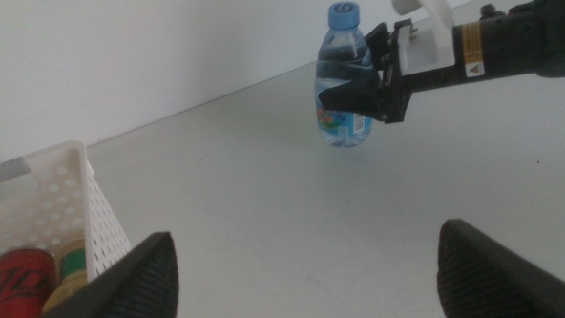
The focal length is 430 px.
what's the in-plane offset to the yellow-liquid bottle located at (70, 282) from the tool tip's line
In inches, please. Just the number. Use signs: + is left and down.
(8.0, 7.0)
